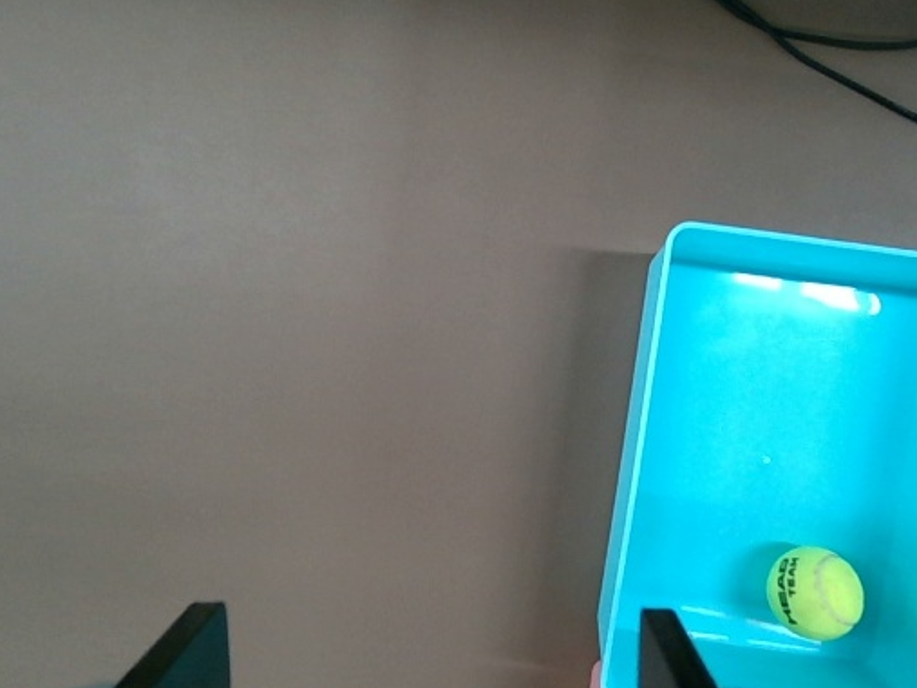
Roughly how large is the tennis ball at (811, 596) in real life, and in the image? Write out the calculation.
Actual span ≈ 6.3 cm
Endpoints: (784, 624), (847, 561)
Span in the image = sqrt((847 - 784)^2 + (624 - 561)^2) = 89 px
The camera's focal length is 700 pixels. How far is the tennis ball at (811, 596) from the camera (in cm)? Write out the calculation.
Depth = focal length * actual span / span in the image = 700 * 6.3 / 89 = 49.6 cm
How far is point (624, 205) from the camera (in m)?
0.54
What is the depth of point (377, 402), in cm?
55.6
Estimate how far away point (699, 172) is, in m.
0.54
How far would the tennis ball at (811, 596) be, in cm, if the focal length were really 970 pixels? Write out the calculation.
Depth = focal length * actual span / span in the image = 970 * 6.3 / 89 = 68.7 cm
